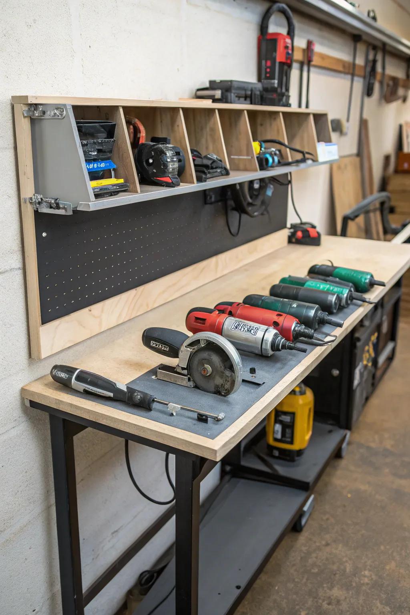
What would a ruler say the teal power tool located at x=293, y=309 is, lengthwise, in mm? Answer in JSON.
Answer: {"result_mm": 274}
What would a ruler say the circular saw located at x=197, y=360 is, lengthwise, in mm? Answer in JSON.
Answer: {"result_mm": 253}
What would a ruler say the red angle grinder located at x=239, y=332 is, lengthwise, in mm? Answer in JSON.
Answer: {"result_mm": 310}
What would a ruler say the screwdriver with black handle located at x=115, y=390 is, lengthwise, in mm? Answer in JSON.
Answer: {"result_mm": 410}
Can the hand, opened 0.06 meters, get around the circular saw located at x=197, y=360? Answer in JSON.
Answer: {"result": false}
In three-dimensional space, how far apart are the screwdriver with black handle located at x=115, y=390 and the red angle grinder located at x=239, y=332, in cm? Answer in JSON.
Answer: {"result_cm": 36}
